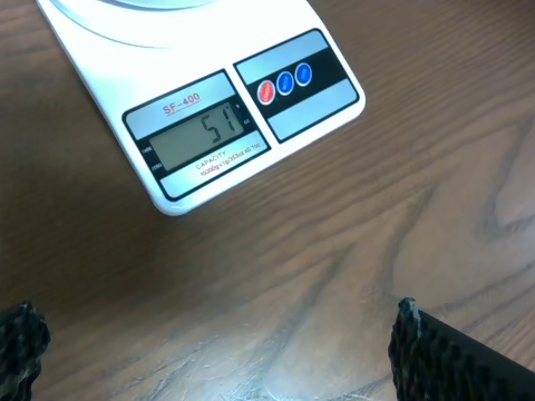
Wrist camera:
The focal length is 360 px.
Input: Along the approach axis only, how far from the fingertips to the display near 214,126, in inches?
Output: 5.2in.
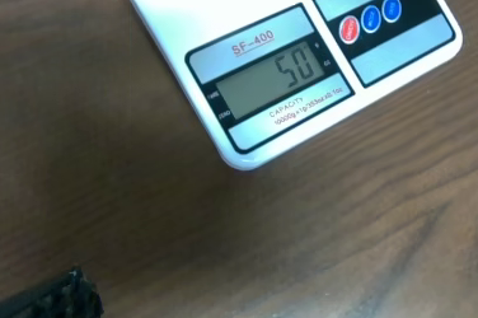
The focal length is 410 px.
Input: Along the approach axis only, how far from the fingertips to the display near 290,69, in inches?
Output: 5.2in.
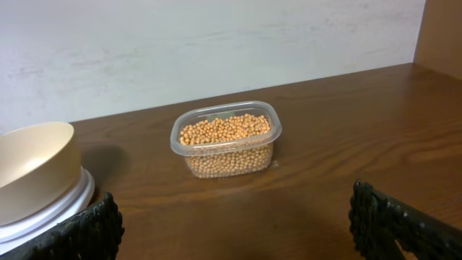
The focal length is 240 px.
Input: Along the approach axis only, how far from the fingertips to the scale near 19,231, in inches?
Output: 5.1in.
